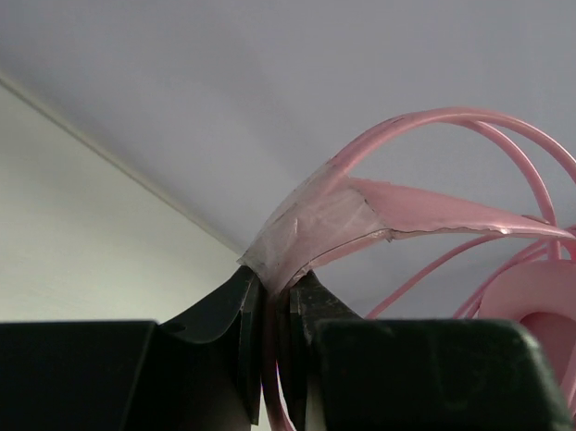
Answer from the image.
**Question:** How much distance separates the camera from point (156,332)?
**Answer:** Approximately 39mm.

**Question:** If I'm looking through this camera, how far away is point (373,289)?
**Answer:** Approximately 966mm.

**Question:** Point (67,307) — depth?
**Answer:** Approximately 432mm.

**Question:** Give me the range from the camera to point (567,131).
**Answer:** Approximately 583mm.

